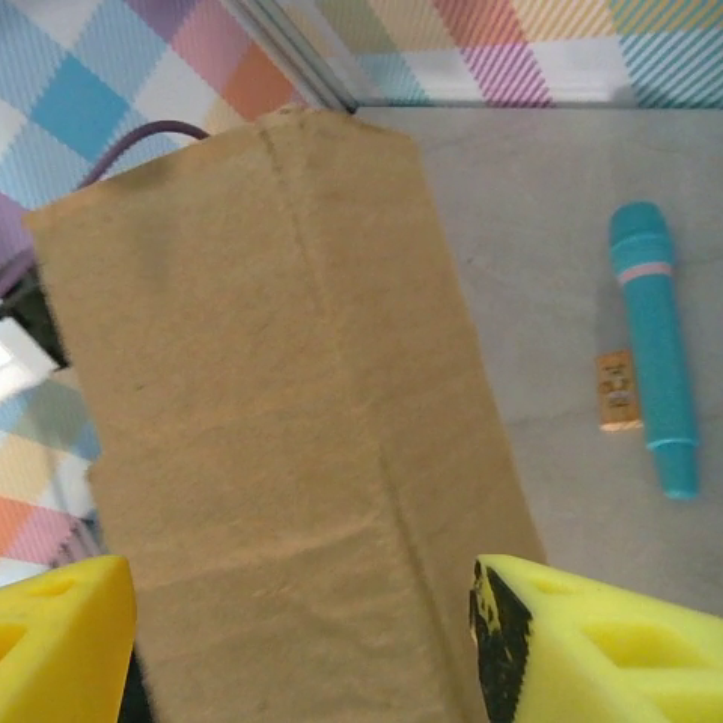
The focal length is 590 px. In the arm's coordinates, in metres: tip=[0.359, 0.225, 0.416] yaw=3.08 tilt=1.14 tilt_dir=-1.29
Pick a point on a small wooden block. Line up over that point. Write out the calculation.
Small wooden block: at (615, 368)
Where the gripper would land: (683, 700)
Error right in the picture ≈ 0.027 m (measured parallel to the ground, though from here the point appears left of the landing spot)
Error up in the picture ≈ 0.225 m
Picture right, in the arm's axes = (cos(yaw), sin(yaw)) = (cos(3.08), sin(3.08)) = (-0.998, 0.062)
Picture up, in the arm's axes = (-sin(yaw), cos(yaw)) = (-0.062, -0.998)
Move = error right × picture right + error up × picture up = 0.027 × (-0.998, 0.062) + 0.225 × (-0.062, -0.998) = (-0.041, -0.223) m
Goal = tip + move = (0.359, 0.225) + (-0.041, -0.223) = (0.318, 0.002) m
Distance to move = √((-0.041)² + (-0.223)²) = 0.227 m
Lined up before moving (within 0.02 m)? 0.227 ≥ 0.02, so no
